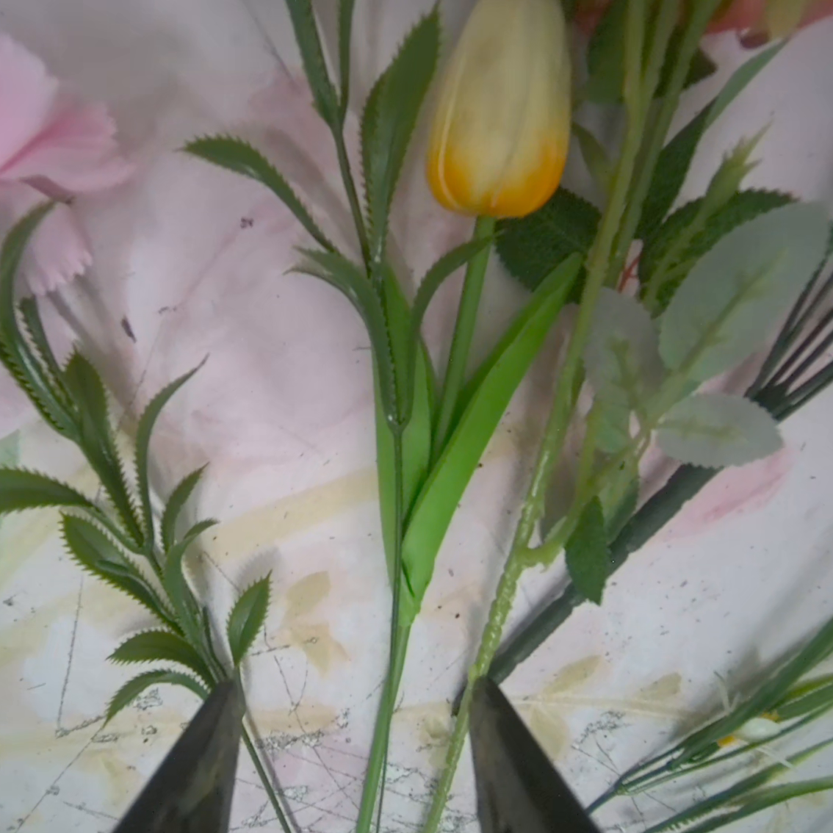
Where does the pale green stem located at (537, 489) sit, left or right, with respect to the gripper?
=> right
Robot, how far forward along the tool axis is the pale green stem located at (537, 489) from your fingertips? [cm]
=> 6 cm
In the wrist-mounted camera's picture, how far above or below the tool's aim does the pale green stem located at (537, 489) appear? [cm]
=> up by 1 cm
